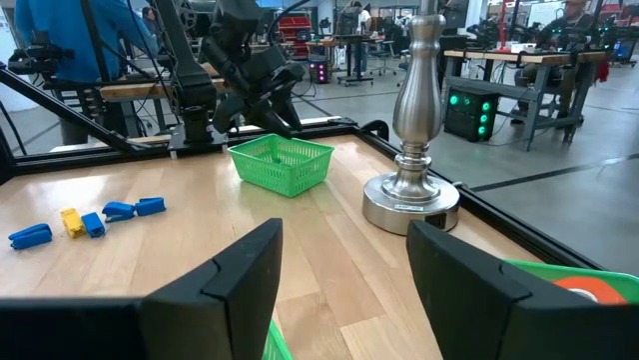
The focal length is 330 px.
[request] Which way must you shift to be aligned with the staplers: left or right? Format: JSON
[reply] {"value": "left"}
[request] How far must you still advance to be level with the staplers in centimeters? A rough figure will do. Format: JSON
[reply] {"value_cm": 28}
